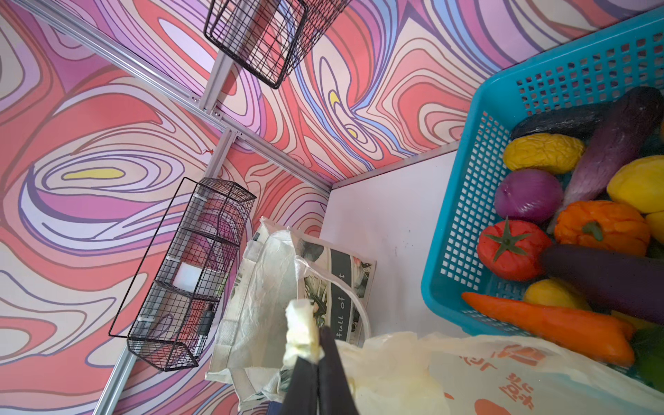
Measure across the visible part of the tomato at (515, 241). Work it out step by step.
Physical span ≈ 7.2 cm
Endpoints: (505, 278), (521, 221)
Span in pixels = √((521 − 505)² + (278 − 221)²) = 59 px
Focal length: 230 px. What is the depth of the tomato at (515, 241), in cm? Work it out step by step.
Distance = focal length × physical span ÷ span in pixels = 230 × 7.2 ÷ 59 = 28.1 cm
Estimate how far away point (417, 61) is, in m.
0.403
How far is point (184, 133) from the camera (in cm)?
63.9
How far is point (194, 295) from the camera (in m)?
0.458
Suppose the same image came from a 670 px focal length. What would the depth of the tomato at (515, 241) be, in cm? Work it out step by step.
Distance = focal length × physical span ÷ span in pixels = 670 × 7.2 ÷ 59 = 81.8 cm
